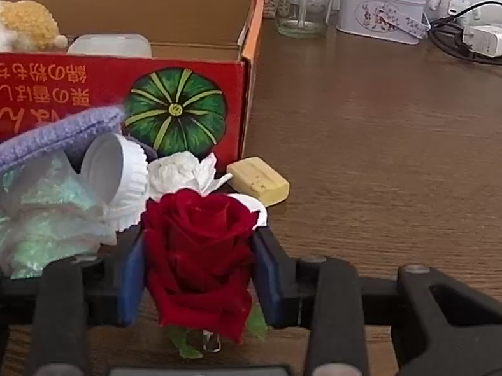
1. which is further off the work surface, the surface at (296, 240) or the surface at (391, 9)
The surface at (391, 9)
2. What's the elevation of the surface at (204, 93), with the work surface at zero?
5.4 centimeters
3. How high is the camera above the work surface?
15.9 centimeters
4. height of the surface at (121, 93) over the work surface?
5.1 centimeters
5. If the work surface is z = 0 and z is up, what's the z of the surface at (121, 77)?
6.0 centimeters
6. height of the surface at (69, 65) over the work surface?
6.6 centimeters
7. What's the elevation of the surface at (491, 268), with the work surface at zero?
0.0 centimeters
